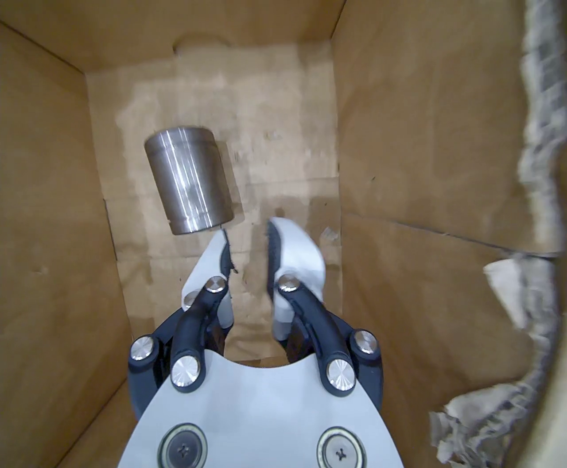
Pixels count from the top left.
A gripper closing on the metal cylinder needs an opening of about 4.9 centimeters.
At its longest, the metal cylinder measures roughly 7.2 centimeters.
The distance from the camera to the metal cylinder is 14.6 centimeters.
